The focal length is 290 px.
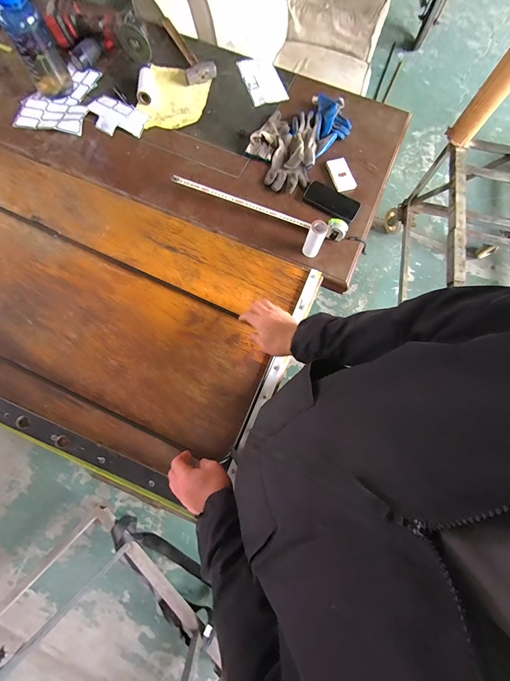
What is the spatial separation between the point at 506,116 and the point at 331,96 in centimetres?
182.5

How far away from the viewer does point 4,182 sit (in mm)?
822

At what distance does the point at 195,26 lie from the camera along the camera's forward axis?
1.114 m

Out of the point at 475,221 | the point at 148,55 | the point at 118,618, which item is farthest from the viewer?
the point at 118,618

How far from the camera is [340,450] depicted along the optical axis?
26.2 centimetres

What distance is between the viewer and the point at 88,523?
116.1 cm

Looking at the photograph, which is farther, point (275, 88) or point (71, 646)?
point (71, 646)

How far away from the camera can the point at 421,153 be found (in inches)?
73.55

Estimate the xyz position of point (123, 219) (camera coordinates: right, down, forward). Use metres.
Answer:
(-0.359, -0.332, 0.795)

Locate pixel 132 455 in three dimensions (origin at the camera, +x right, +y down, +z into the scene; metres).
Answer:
(-0.267, 0.249, 0.632)

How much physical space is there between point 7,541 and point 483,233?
2242mm

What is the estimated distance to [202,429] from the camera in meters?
0.661

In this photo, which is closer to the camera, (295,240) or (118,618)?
(295,240)

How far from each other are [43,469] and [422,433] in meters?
1.592

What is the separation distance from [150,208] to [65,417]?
58.1cm

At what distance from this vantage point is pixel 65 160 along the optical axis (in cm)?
84.0

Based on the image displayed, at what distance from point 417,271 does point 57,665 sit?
2.381 metres

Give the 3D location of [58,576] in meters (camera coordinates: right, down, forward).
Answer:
(-0.813, 0.976, 1.205)

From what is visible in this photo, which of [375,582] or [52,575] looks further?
[52,575]

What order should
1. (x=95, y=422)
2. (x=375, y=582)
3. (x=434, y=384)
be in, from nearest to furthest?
(x=375, y=582)
(x=434, y=384)
(x=95, y=422)

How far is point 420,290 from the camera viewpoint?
5.238ft

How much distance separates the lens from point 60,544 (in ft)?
3.788

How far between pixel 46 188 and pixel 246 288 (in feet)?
2.080
